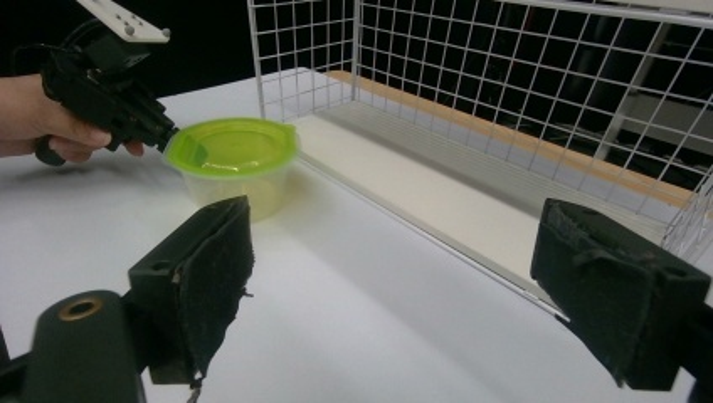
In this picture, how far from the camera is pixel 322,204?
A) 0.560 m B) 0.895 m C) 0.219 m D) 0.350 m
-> D
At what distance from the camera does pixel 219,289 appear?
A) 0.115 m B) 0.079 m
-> B
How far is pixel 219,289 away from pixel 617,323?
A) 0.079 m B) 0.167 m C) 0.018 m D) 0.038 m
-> A
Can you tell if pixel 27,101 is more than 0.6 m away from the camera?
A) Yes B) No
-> B
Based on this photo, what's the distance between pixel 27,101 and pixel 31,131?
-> 0.027 m
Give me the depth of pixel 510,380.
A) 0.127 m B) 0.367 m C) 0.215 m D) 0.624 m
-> C
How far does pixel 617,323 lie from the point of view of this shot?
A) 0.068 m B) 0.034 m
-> A
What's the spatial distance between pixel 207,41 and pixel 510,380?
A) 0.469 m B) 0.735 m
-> B
